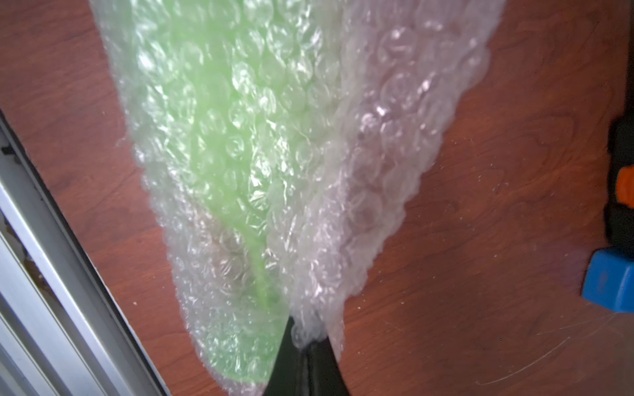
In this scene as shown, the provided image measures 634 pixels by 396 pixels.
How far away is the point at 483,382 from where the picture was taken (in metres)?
0.25

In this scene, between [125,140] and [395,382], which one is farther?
[395,382]

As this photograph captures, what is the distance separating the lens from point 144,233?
0.16 m

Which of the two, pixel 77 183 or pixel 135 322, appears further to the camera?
pixel 135 322

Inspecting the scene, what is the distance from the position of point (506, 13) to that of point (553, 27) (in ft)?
0.14

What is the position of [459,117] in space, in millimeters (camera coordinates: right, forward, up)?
(120, 174, 57)

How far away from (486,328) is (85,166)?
37.1 cm

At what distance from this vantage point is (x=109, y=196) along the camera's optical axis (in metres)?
0.15

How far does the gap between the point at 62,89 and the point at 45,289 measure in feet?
0.44

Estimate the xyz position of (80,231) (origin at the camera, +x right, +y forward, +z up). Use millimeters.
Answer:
(-157, 153, -24)

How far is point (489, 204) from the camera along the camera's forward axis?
0.20 m

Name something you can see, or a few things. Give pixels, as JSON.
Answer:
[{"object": "bubble wrap", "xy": [377, 137]}, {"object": "green wine glass", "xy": [212, 137]}]

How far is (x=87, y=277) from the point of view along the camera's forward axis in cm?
16.7

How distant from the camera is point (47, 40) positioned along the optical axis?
128 mm

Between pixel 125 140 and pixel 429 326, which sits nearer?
pixel 125 140

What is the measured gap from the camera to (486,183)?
7.51 inches

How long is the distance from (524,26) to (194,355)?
1.163 feet

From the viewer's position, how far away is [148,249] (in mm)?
162
